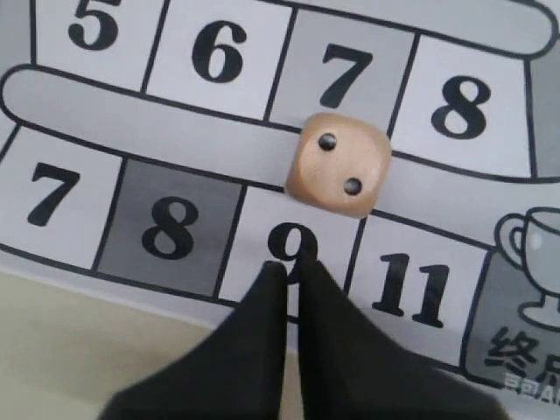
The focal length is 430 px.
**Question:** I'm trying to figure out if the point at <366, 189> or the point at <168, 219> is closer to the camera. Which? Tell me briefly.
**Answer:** The point at <366, 189> is in front.

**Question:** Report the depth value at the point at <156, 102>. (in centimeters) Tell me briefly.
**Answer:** The point at <156, 102> sits about 16.1 centimetres away.

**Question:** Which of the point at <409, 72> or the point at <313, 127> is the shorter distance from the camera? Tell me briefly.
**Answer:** The point at <313, 127> is closest.

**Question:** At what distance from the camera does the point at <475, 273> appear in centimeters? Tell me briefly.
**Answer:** Estimated at 15.7 centimetres.

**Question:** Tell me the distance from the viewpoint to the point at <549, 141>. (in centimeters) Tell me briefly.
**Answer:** Roughly 15.6 centimetres.

